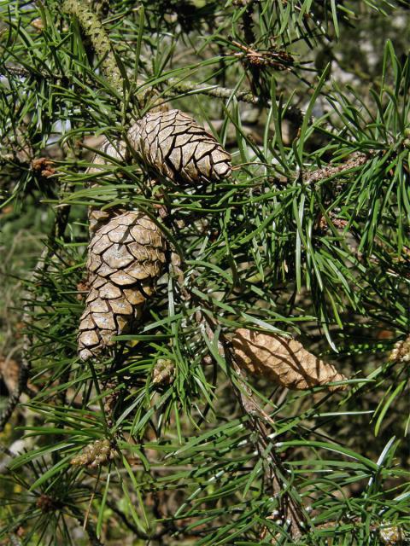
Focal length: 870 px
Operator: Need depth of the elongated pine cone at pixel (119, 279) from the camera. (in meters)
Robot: Looks like 0.275 m.
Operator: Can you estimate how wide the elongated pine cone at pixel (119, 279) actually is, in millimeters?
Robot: Around 22 mm, I'd say.
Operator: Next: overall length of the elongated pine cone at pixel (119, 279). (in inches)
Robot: Around 2.0 in long.
